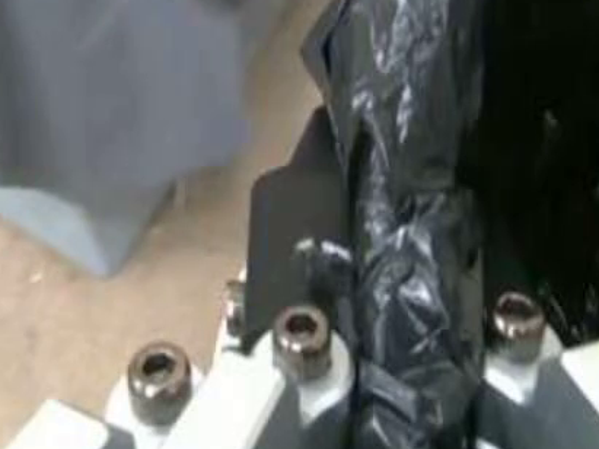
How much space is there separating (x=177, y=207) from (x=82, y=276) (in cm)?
8.6

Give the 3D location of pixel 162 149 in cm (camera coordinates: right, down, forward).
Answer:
(-8.1, -3.3, 42.1)

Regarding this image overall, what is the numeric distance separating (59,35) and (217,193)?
244 millimetres

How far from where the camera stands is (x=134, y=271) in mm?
565

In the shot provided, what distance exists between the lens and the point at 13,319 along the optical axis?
552mm

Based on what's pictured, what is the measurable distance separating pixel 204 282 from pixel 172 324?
0.115ft

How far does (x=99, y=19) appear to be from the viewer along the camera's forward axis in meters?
0.366

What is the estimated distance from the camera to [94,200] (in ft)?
1.461

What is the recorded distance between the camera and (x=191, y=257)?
567 millimetres

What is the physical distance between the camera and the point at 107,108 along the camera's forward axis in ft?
1.308

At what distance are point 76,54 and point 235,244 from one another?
226 millimetres

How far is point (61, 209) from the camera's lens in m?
0.523

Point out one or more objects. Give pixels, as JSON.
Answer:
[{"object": "black bag liner", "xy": [416, 89]}]

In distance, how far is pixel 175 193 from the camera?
1.962 feet

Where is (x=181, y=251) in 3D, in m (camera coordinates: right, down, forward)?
(-0.093, 0.016, 0.571)
